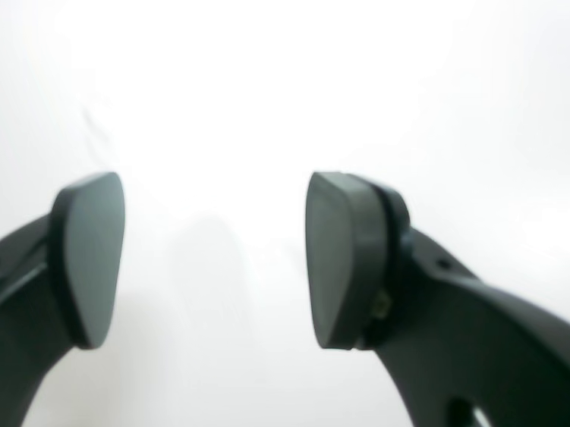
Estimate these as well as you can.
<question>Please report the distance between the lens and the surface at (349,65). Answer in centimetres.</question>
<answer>around 19.8 centimetres</answer>
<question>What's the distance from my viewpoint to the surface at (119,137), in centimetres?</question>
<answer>around 17.7 centimetres</answer>
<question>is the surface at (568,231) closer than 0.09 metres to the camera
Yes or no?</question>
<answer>no</answer>
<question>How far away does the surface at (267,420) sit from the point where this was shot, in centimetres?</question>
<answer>around 15.8 centimetres</answer>
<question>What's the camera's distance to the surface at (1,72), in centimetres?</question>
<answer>around 18.1 centimetres</answer>
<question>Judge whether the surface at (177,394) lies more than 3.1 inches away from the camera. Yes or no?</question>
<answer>yes</answer>
